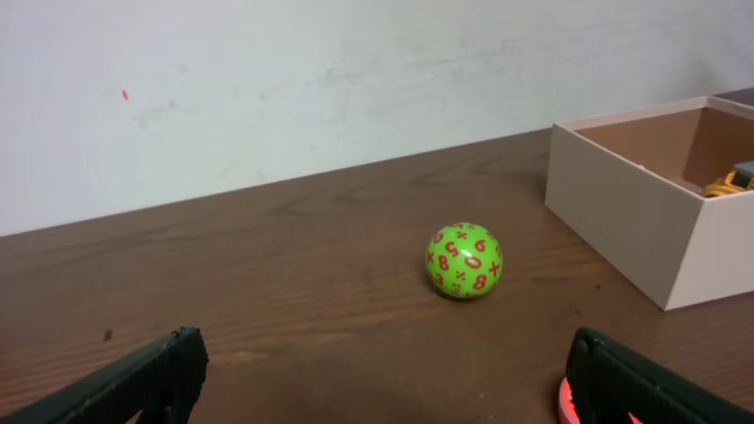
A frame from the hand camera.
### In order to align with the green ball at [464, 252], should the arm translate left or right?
right

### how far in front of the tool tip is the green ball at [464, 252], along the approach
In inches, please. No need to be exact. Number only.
8

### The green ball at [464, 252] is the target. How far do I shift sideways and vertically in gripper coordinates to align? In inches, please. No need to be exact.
3 right, then 4 down

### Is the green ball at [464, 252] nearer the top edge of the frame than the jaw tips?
yes

